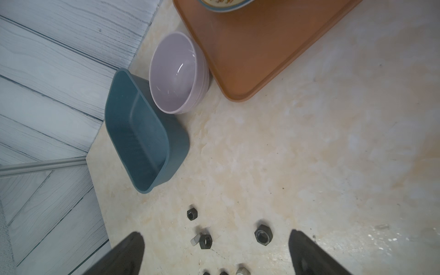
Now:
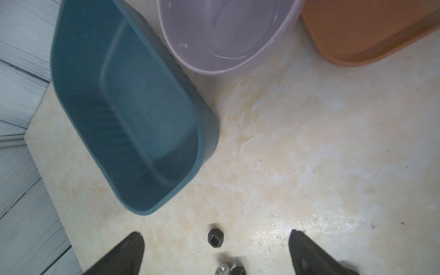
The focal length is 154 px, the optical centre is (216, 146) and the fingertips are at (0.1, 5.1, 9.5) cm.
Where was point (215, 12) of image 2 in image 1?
[179, 79]
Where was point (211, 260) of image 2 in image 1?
[191, 232]
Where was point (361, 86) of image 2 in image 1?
[250, 110]
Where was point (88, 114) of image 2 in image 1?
[122, 138]
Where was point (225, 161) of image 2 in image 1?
[194, 161]
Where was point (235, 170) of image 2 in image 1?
[200, 166]
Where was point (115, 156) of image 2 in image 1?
[134, 161]
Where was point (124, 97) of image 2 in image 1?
[142, 126]
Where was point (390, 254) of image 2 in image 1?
[282, 210]
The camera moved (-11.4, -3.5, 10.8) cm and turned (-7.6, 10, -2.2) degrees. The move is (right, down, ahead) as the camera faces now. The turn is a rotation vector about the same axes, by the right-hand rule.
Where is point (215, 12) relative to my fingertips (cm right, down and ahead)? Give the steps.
In image 1: (179, 79)
Lens distortion: small
Without the rotation = (179, 79) rotated by (7.6, -10, 2.2) degrees = (148, 46)
Parallax in x = 148 - 215 = -67 px
Pixels from centre = 148 - 216 = -68 px
Depth = (focal length × move right - pixels from centre × move ahead) / parallax = (154 × (-11.4) - (-68) × 10.8) / (-67) = (-1755.6 - (-734.4)) / (-67) = -1021.2 / (-67) = 15.2 cm
Right of the camera ≈ -0.2 cm
Down from the camera ≈ -12.3 cm
Offset = (right, down, depth) - fingertips = (-0.2, -12.3, 15.2) - (0.1, 5.1, 9.5) = (-0.3, -17.4, 5.7) cm
Would the fingertips close on that exact spot? no
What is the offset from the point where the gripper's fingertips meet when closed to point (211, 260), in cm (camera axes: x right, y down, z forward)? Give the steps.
In image 1: (191, 232)
Lens distortion: small
Without the rotation = (191, 232) rotated by (7.6, -10, 2.2) degrees = (162, 209)
Parallax in y = 209 - 260 = -51 px
Pixels from centre = 209 - 146 = 63 px
Depth = (focal length × move down - pixels from centre × move ahead) / parallax = (154 × (-3.5) - 63 × 10.8) / (-51) = (-539 - 680.4) / (-51) = -1219.4 / (-51) = 23.9 cm
Right of the camera ≈ -0.8 cm
Down from the camera ≈ 16.4 cm
Offset = (right, down, depth) - fingertips = (-0.8, 16.4, 23.9) - (0.1, 5.1, 9.5) = (-0.9, 11.3, 14.4) cm
Would the fingertips close on that exact spot? no
